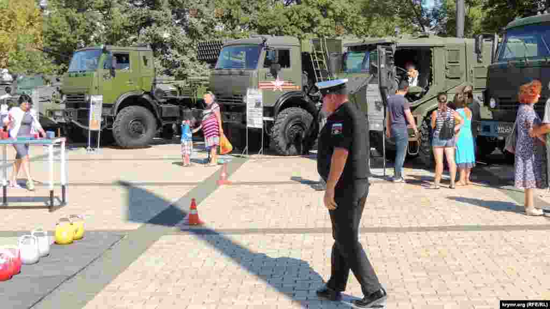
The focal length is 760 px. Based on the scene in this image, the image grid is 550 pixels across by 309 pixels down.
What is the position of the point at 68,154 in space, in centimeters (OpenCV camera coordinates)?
(-543, -1, 1988)

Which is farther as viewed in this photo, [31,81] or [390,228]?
[31,81]

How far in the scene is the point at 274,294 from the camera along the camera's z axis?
6.23 m

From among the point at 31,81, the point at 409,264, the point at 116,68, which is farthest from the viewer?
the point at 31,81

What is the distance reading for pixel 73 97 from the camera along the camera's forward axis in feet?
69.9

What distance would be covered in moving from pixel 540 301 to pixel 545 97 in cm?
704

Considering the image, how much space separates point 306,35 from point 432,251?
28404 mm

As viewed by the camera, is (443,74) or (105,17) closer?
(443,74)

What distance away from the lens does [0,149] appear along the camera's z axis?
864 inches

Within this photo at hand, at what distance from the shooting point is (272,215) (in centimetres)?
1008

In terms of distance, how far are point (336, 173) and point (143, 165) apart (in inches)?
463

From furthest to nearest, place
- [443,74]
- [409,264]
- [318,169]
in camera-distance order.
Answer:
[443,74] → [409,264] → [318,169]

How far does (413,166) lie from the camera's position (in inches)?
635

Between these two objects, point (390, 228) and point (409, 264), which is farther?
point (390, 228)

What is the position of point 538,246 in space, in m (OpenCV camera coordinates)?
(2.75, 0.96, 7.90)

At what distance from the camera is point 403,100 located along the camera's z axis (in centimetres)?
1280

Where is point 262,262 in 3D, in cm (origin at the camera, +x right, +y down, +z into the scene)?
(-12, 105, 740)

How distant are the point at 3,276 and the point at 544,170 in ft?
21.2

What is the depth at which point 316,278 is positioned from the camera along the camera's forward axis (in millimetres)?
6734

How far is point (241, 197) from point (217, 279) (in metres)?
5.05

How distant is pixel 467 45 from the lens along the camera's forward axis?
1650cm

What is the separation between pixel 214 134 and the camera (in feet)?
52.5

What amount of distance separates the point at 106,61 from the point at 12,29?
3239cm
